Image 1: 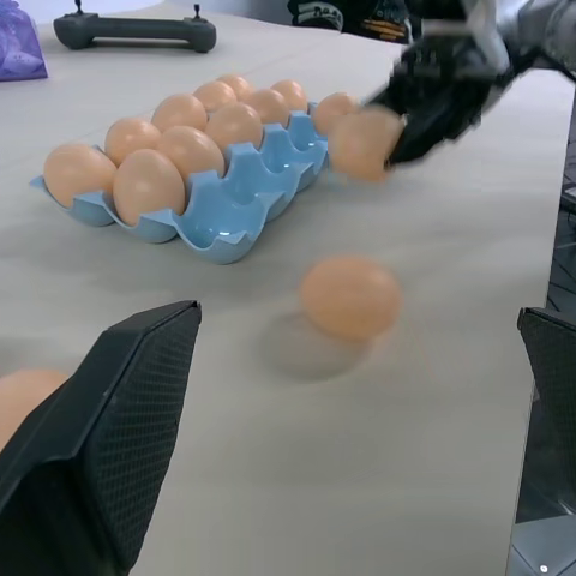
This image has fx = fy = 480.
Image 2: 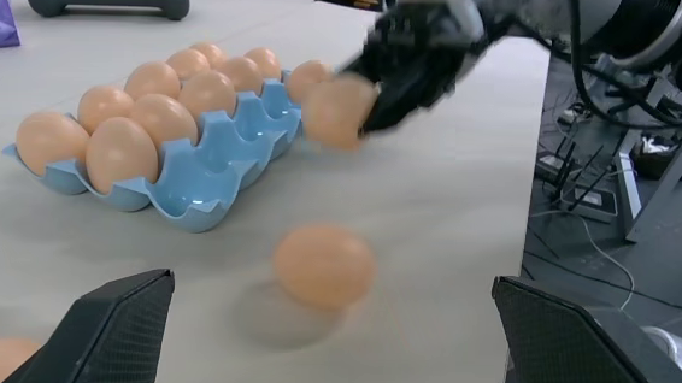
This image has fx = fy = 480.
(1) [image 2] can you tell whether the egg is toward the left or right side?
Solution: Left
